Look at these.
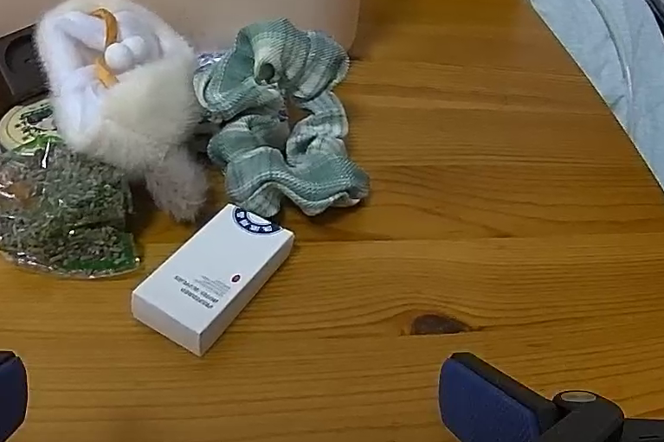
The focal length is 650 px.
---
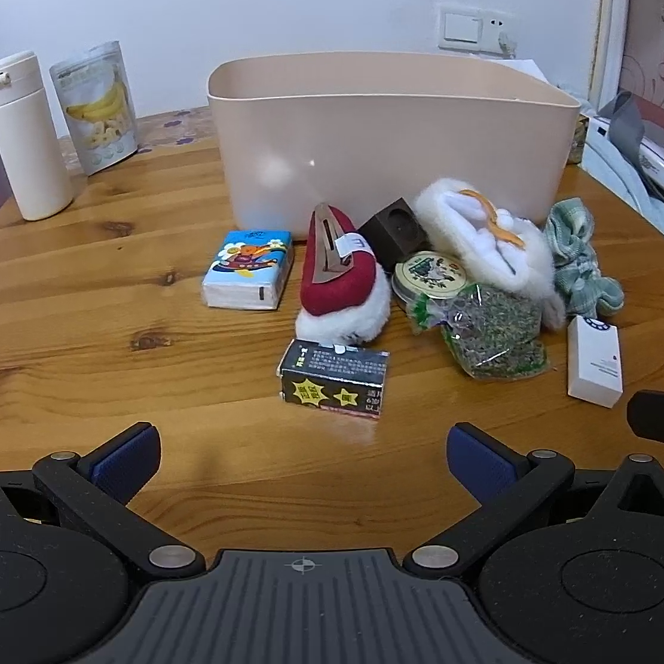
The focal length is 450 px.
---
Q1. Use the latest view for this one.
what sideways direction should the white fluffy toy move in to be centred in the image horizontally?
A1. left

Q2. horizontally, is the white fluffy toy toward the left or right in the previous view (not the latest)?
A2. left

